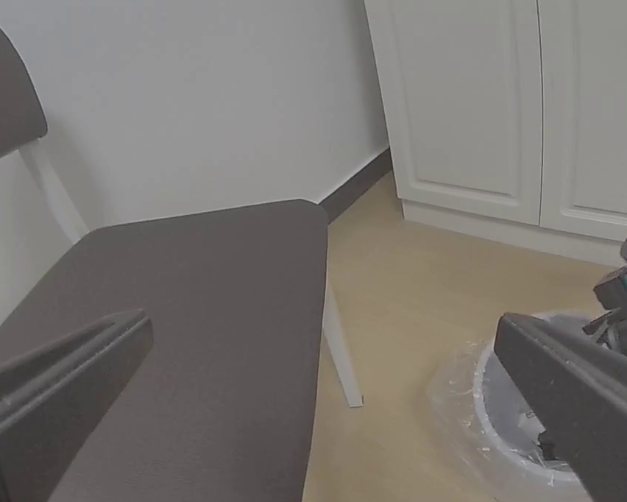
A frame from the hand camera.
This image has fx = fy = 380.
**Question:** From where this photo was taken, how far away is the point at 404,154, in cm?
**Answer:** Looks like 96.9 cm.

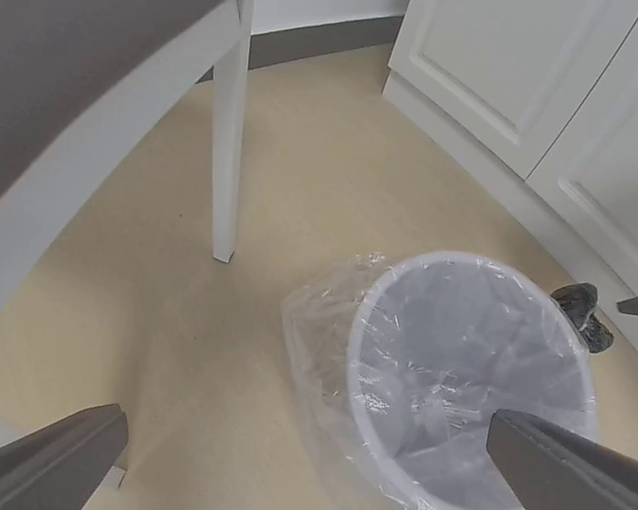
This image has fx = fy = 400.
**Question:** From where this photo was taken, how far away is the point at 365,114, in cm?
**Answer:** Looks like 86.1 cm.

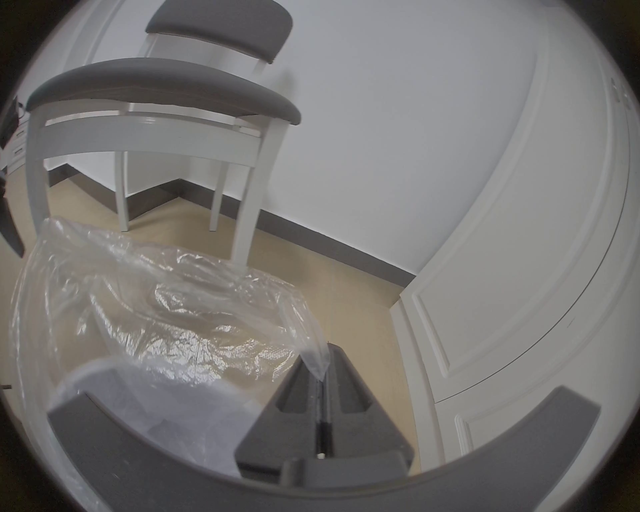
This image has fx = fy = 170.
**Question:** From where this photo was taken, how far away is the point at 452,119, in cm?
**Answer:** Looks like 42.8 cm.

